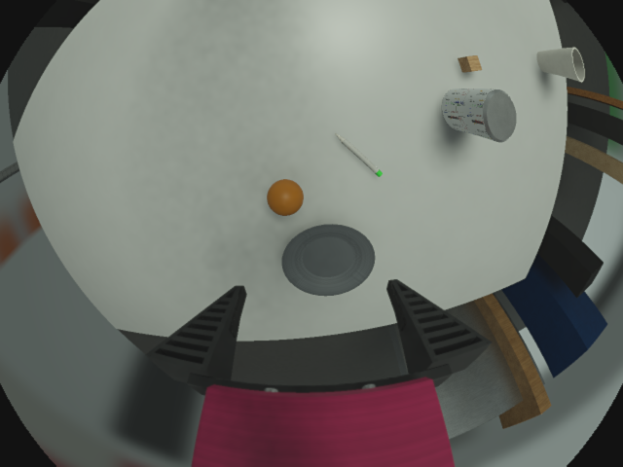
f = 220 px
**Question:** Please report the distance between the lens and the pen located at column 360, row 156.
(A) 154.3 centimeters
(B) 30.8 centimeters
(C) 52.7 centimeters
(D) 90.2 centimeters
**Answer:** B

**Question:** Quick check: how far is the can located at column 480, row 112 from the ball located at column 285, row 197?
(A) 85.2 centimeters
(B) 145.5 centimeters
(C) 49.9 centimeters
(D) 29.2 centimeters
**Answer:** D

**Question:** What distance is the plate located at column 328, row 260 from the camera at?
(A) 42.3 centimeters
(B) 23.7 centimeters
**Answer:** A

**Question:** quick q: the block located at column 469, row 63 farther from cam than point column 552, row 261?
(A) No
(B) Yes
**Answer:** A

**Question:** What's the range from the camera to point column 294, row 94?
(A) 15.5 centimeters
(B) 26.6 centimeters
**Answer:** B

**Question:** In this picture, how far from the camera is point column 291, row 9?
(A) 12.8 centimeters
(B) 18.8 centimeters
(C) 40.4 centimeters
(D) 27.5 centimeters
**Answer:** B

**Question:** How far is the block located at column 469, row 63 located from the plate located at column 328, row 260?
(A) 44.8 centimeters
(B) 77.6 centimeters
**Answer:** A

